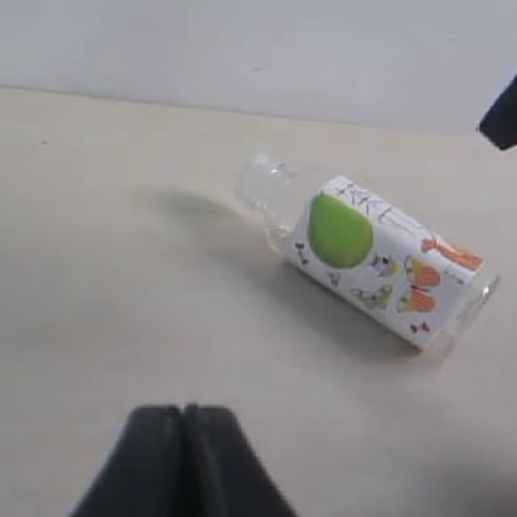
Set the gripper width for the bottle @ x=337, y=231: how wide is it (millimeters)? about 68 mm
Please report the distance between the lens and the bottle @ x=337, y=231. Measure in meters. about 0.566 m
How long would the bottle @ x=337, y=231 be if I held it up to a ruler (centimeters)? about 20.3 cm
